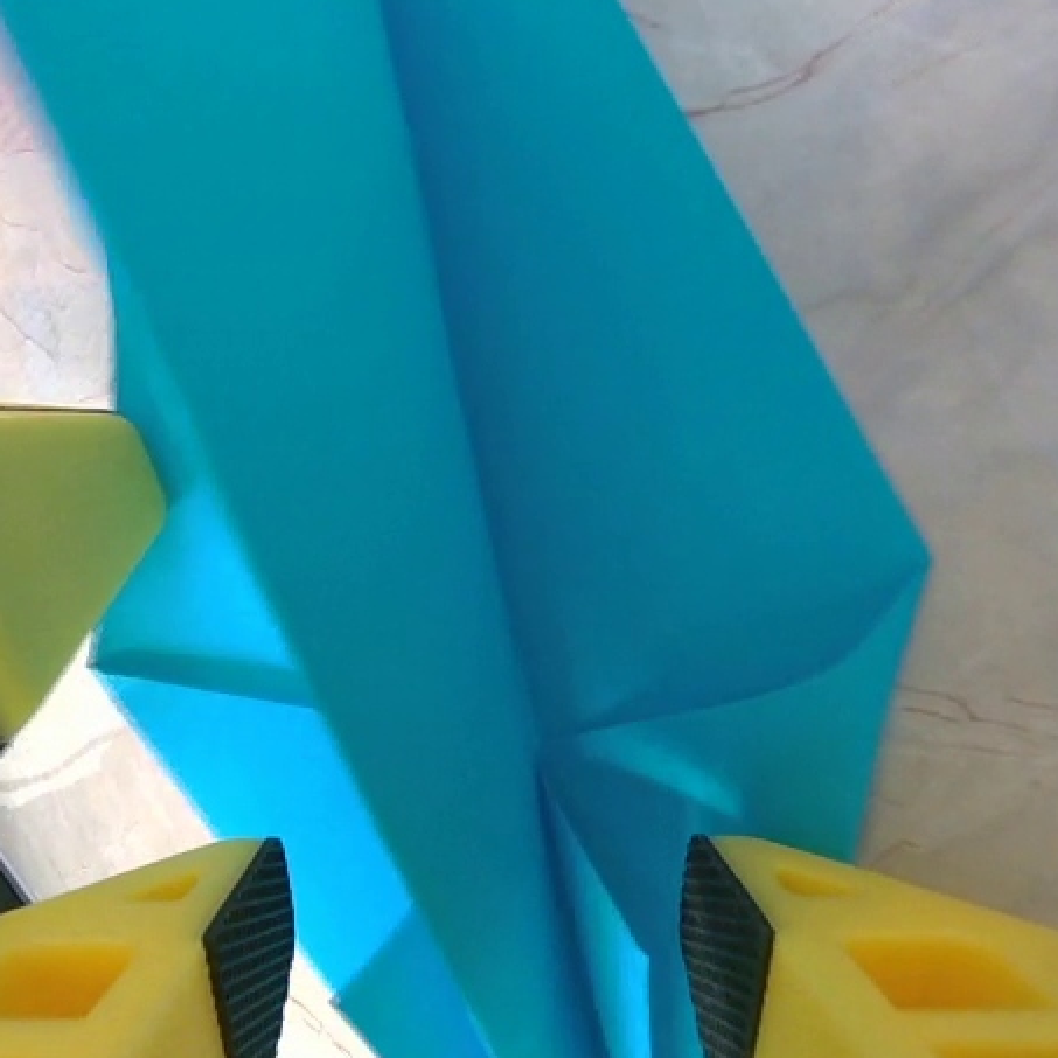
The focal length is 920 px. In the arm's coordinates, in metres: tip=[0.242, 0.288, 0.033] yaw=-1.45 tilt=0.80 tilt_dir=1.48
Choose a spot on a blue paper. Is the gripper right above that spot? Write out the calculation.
Blue paper: at (524, 592)
Where the gripper would land: (613, 798)
Gap right in the picture ≈ -0.012 m
Gap up in the picture ≈ 0.023 m
Picture right, in the arm's axes = (cos(yaw), sin(yaw)) = (cos(-1.45), sin(-1.45)) = (0.121, -0.993)
Picture up, in the arm's axes = (-sin(yaw), cos(yaw)) = (0.993, 0.121)
Move = gap right * picture right + gap up * picture up = -0.012 * (0.121, -0.993) + 0.023 * (0.993, 0.121) = (0.021, 0.015) m
New position = tip + move = (0.242, 0.288) + (0.021, 0.015) = (0.263, 0.303) m
Length of the move = sqrt(0.021^2 + 0.015^2) = 0.026 m
Lined up (within 0.02 m)? 0.026 >= 0.02, so no
